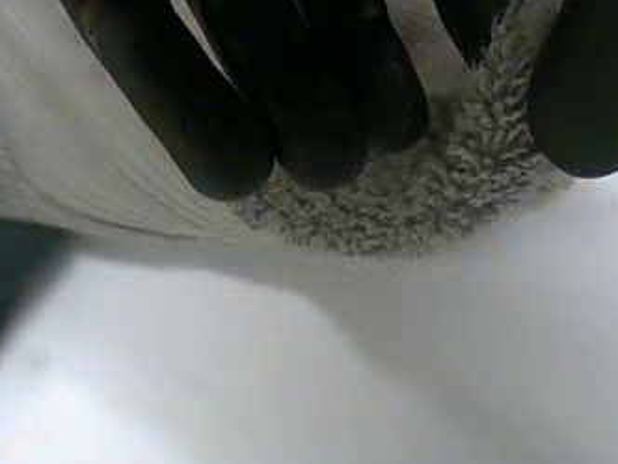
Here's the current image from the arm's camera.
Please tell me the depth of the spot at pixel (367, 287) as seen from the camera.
0.226 meters
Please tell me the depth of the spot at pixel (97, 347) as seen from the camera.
0.245 meters
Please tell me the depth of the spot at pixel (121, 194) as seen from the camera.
0.251 meters
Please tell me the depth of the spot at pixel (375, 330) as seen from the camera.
0.222 meters
